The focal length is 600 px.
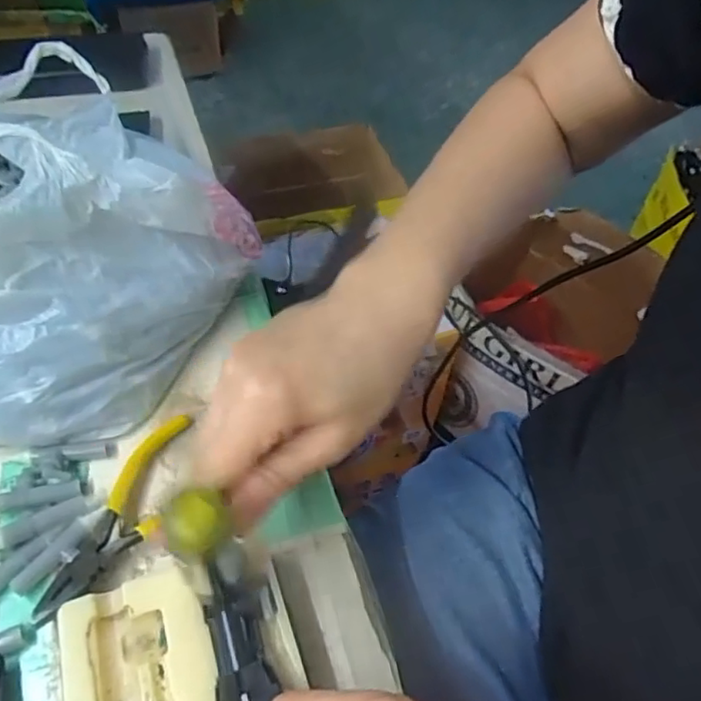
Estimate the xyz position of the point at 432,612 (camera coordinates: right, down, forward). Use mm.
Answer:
(42, 135, 323)

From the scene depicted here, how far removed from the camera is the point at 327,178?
1040 mm

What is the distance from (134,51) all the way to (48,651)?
0.502 meters

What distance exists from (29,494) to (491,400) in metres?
0.668

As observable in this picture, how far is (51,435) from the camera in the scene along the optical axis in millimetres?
298

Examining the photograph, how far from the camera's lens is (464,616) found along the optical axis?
0.322 m

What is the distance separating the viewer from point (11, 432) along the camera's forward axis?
0.291m

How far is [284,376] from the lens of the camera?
0.738ft

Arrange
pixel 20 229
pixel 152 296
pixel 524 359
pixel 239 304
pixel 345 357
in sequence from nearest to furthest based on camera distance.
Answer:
pixel 345 357 → pixel 20 229 → pixel 152 296 → pixel 239 304 → pixel 524 359

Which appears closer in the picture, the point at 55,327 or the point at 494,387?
the point at 55,327

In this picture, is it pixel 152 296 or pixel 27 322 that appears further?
pixel 152 296

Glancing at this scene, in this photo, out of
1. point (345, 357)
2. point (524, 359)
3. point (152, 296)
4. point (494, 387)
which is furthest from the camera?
point (494, 387)

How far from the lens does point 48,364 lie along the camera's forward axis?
0.943 ft

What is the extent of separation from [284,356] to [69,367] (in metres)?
0.129

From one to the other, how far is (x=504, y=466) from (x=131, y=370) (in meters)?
0.228

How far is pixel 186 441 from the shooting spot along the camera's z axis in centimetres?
32.1

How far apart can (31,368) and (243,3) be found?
2.114 m

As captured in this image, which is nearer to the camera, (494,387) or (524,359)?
(524,359)

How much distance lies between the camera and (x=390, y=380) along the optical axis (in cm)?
24.6

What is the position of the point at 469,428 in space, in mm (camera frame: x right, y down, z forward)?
(170, 110, 888)

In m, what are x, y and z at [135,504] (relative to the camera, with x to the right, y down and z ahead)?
(-0.107, 0.076, 0.296)

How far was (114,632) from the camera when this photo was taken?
0.249m

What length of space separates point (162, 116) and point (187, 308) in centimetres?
25.3
